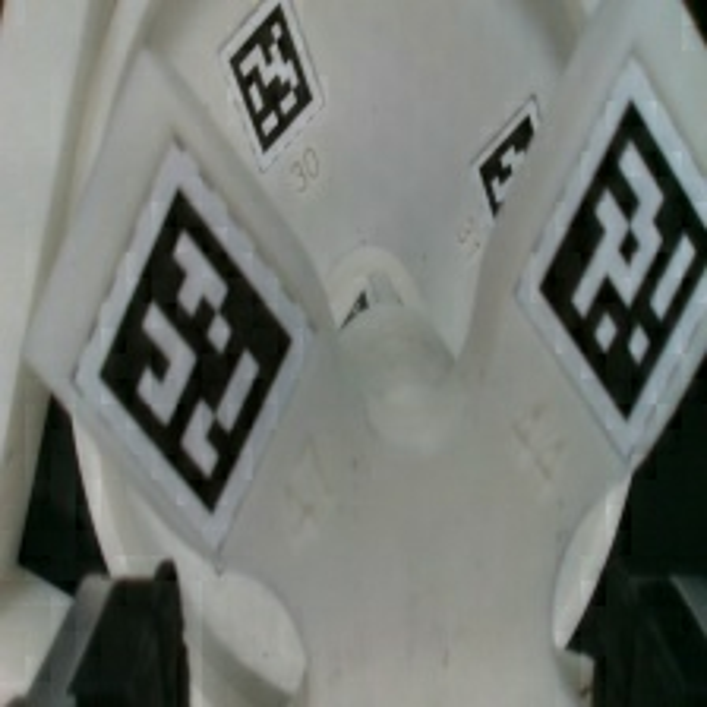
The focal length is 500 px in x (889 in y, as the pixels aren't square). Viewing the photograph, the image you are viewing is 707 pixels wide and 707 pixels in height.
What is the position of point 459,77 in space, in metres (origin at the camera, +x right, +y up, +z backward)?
(0.035, 0.053, -0.175)

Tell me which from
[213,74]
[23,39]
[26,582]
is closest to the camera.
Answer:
[23,39]

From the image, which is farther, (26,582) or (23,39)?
(26,582)

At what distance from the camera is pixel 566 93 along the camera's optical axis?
0.247 ft

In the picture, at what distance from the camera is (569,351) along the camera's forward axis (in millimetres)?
77

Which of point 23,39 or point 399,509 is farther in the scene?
point 23,39

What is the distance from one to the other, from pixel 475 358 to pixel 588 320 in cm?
1.7

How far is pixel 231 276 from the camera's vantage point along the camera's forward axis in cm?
7.1

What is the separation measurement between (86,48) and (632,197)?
0.143 meters

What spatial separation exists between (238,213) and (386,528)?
0.035m

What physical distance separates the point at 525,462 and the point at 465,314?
0.111m

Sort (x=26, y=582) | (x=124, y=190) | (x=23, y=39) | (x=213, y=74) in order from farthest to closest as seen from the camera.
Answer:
1. (x=26, y=582)
2. (x=213, y=74)
3. (x=23, y=39)
4. (x=124, y=190)

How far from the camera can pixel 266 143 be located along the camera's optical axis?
0.565 feet

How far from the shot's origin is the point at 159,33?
0.159 meters

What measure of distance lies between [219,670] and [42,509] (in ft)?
0.244

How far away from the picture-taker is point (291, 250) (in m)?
0.074

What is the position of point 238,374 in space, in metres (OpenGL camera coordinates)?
(-0.018, -0.002, -0.073)

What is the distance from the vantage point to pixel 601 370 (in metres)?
0.078

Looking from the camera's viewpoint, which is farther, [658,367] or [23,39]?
[23,39]

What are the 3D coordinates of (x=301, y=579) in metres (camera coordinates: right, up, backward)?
(-0.009, -0.020, -0.078)

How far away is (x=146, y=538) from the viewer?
18.4 cm

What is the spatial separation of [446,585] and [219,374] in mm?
40

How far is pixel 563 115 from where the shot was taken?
75 millimetres
